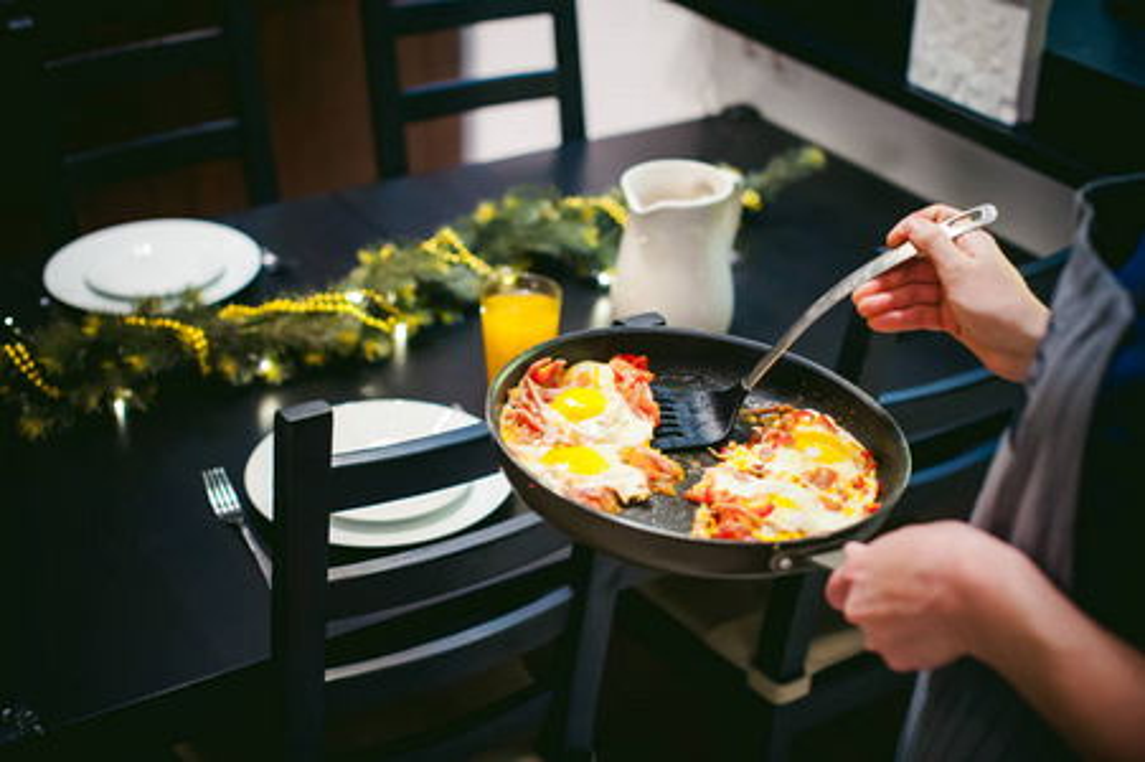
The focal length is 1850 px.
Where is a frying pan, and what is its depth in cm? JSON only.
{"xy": [674, 514], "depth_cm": 135.1}
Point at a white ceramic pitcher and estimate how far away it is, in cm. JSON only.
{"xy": [679, 245], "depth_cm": 185.0}
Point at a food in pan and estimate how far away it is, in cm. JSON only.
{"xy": [785, 481], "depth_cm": 135.3}
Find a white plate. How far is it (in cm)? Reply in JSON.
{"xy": [397, 511], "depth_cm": 168.9}
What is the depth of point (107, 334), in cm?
190.1
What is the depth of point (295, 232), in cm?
225.5
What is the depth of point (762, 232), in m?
2.309
